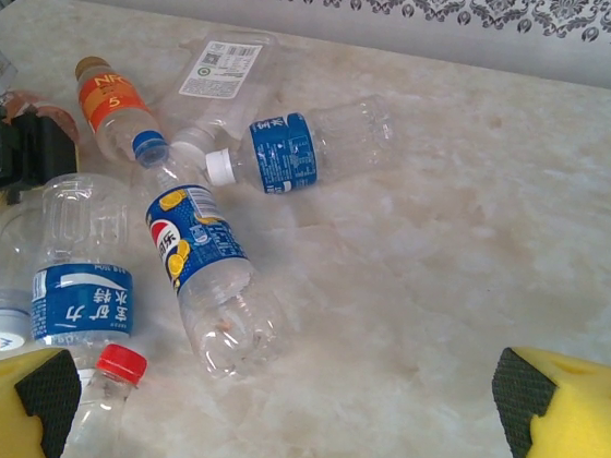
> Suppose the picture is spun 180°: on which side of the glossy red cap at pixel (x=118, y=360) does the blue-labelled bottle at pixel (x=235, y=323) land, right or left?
left
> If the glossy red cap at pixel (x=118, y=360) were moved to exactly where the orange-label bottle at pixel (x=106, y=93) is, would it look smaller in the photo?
yes
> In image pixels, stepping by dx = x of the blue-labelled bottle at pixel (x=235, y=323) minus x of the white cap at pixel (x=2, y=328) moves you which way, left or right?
right
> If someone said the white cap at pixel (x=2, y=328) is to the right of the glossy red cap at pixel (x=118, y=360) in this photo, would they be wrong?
yes
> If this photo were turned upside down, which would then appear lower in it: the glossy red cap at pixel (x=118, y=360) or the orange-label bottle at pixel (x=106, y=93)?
the orange-label bottle
